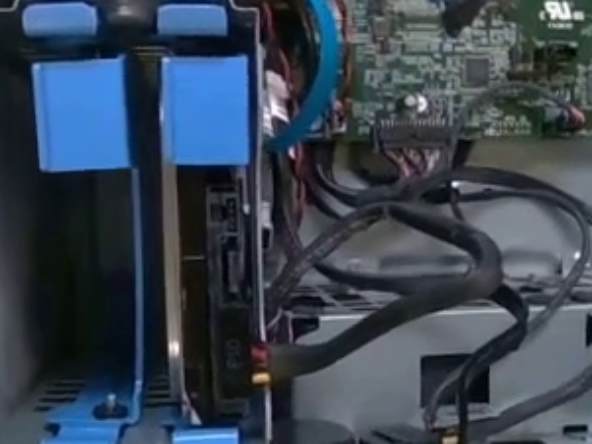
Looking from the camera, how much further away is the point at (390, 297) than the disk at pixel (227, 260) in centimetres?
10.5 cm

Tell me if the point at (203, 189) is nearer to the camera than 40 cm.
yes

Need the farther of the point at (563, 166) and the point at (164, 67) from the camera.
the point at (563, 166)

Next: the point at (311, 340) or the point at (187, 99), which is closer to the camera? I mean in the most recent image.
the point at (187, 99)

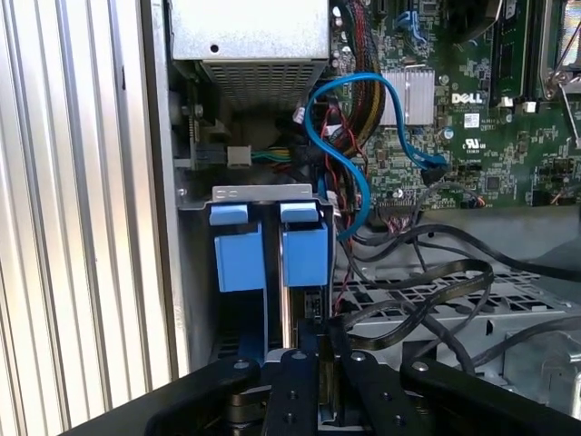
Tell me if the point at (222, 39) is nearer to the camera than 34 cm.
yes

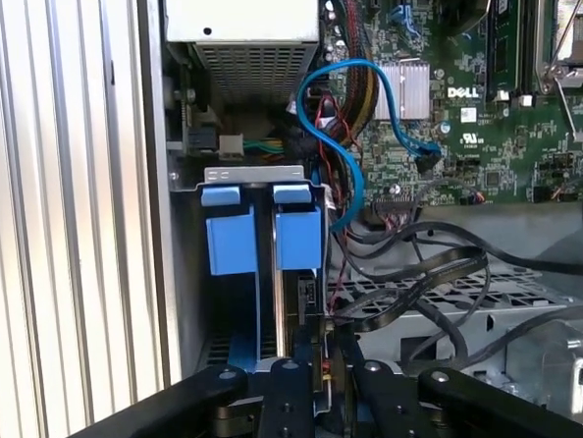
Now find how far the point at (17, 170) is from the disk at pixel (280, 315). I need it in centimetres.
25.9 cm

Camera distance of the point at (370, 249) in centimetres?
33.2 cm

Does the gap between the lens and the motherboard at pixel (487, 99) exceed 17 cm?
yes

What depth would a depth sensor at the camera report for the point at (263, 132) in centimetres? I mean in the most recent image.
29.7 cm

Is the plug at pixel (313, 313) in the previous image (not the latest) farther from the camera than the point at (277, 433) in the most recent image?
yes

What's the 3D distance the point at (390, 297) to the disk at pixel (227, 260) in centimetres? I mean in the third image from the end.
11.9 cm

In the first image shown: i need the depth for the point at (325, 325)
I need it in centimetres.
25.2 cm

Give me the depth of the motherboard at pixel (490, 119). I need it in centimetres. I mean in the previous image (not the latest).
30.1 cm

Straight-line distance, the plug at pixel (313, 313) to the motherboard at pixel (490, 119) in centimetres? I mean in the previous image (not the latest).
24.1 cm

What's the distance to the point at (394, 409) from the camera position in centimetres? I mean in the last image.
8.5 cm

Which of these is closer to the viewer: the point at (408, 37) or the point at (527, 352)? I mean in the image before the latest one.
the point at (527, 352)

